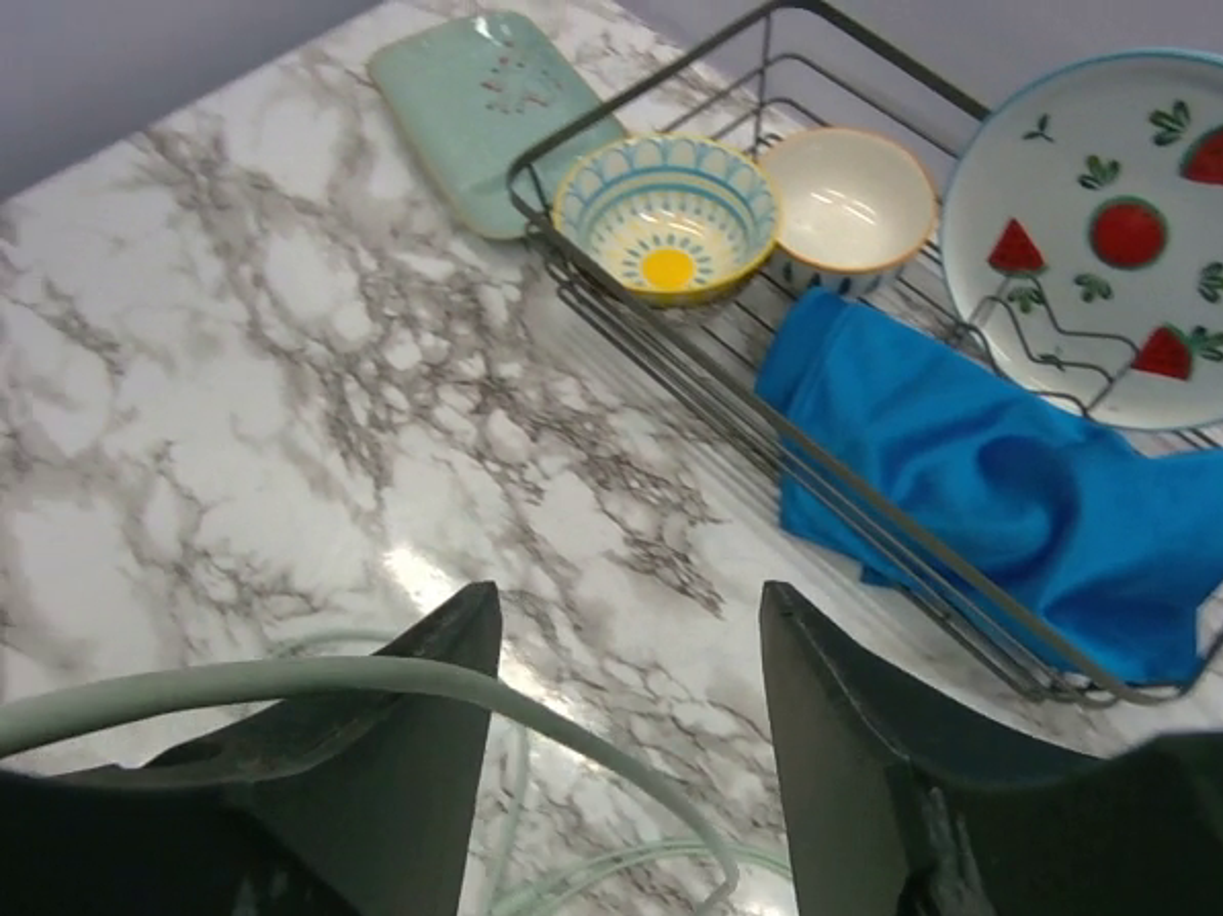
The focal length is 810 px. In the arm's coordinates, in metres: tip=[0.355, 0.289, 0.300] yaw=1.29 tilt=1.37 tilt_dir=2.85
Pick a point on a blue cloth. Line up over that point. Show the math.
Blue cloth: at (1113, 542)
Where the gripper would land: (625, 810)
Offset right in the image ≈ 0.201 m
Offset up in the image ≈ 0.086 m
Image right, in the arm's axes = (cos(yaw), sin(yaw)) = (cos(1.29), sin(1.29)) = (0.277, 0.961)
Image up, in the arm's axes = (-sin(yaw), cos(yaw)) = (-0.961, 0.277)
Move = offset right × image right + offset up × image up = 0.201 × (0.277, 0.961) + 0.086 × (-0.961, 0.277) = (-0.027, 0.217) m
New position = tip + move = (0.355, 0.289) + (-0.027, 0.217) = (0.328, 0.506) m
Length of the move = √((-0.027)² + 0.217²) = 0.219 m
Lined up before the move (within 0.02 m)? 0.219 ≥ 0.02, so no
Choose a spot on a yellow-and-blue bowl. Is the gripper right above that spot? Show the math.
Yellow-and-blue bowl: at (670, 210)
Where the gripper would land: (625, 810)
Offset right in the image ≈ 0.022 m
Offset up in the image ≈ 0.330 m
Image right, in the arm's axes = (cos(yaw), sin(yaw)) = (cos(1.29), sin(1.29)) = (0.277, 0.961)
Image up, in the arm's axes = (-sin(yaw), cos(yaw)) = (-0.961, 0.277)
Move = offset right × image right + offset up × image up = 0.022 × (0.277, 0.961) + 0.330 × (-0.961, 0.277) = (-0.311, 0.113) m
New position = tip + move = (0.355, 0.289) + (-0.311, 0.113) = (0.044, 0.402) m
Length of the move = √((-0.311)² + 0.113²) = 0.331 m
Lined up (within 0.02 m)? 0.331 ≥ 0.02, so no
